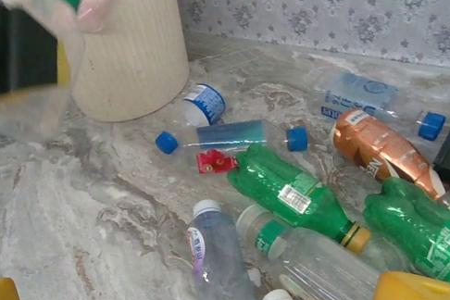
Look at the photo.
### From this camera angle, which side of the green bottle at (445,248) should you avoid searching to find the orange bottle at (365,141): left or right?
Right.

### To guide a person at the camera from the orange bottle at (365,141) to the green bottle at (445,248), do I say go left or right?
Right.

